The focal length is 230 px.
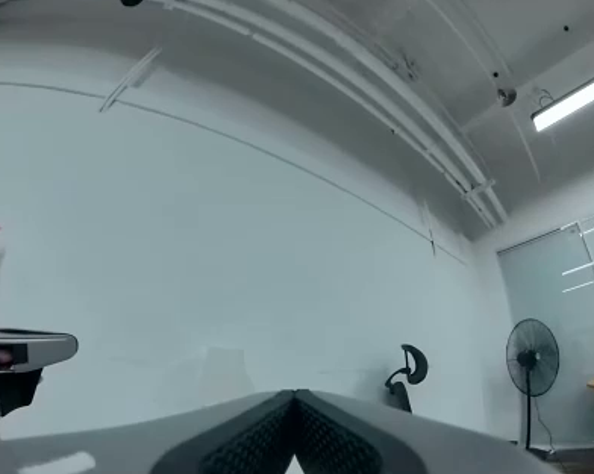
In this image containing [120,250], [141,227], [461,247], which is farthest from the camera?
[461,247]

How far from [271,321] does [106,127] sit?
1143 mm

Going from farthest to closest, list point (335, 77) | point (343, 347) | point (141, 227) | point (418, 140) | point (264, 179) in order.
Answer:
point (418, 140)
point (335, 77)
point (264, 179)
point (343, 347)
point (141, 227)

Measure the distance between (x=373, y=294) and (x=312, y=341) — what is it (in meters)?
0.519

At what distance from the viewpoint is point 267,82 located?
173.9cm

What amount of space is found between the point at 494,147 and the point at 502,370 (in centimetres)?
290.2

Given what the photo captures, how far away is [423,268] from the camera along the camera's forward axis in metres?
1.727

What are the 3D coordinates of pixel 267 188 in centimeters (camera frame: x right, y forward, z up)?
(-14.9, 116.7, 24.8)

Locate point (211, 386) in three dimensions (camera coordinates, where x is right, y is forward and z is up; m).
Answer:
(-0.242, 0.528, -0.411)

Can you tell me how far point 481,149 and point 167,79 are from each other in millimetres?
3626

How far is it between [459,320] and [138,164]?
2623mm

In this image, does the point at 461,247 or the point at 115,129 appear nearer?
the point at 115,129

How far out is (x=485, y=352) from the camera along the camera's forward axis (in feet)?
6.443

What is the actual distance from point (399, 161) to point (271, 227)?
203.6cm

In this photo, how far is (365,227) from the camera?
148.9cm

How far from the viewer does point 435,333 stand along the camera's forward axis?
146.6cm

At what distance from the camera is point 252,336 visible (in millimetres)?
794

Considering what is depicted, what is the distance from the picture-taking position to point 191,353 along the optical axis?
65.8 centimetres

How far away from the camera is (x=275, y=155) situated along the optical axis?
4.267 feet

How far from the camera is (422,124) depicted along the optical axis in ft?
5.631

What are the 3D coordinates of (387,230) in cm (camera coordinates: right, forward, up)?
(65.8, 162.6, 5.5)

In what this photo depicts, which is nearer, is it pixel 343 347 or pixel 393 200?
pixel 343 347
